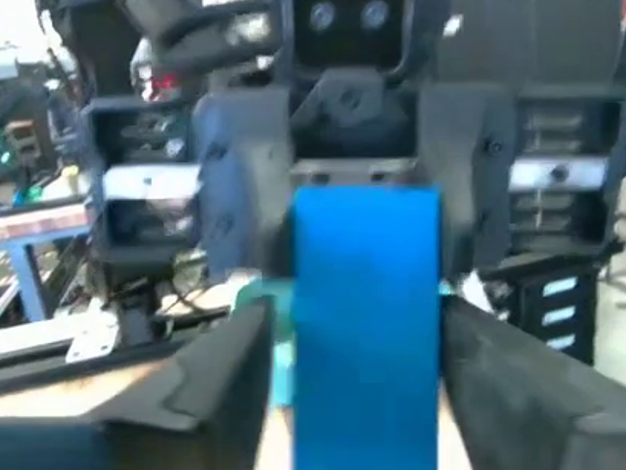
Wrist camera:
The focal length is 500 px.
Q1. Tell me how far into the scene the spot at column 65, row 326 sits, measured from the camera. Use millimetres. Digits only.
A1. 648

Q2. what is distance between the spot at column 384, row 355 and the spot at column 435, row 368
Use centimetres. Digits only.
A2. 1.0

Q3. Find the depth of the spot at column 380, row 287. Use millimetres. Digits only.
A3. 103

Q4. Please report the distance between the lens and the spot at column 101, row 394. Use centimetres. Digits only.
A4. 51.5

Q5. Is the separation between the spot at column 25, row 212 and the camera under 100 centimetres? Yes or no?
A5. no

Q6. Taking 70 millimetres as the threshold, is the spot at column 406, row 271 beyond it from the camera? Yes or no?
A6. yes

